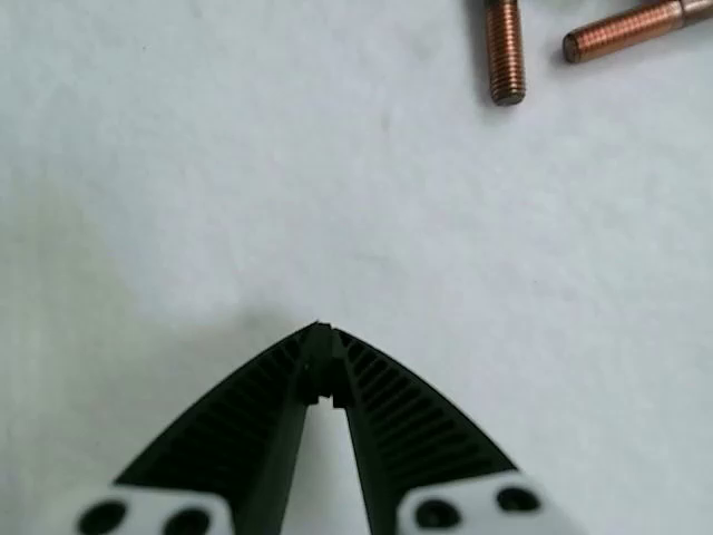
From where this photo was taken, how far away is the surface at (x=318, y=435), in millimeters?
Approximately 140 millimeters
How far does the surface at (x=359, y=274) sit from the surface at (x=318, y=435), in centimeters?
Approximately 4.6 centimeters
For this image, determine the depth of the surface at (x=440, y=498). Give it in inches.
Approximately 2.9 inches
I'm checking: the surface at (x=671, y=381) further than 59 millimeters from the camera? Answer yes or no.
Yes
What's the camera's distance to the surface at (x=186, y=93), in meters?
Approximately 0.159 meters
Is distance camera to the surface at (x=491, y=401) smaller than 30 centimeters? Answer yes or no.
Yes
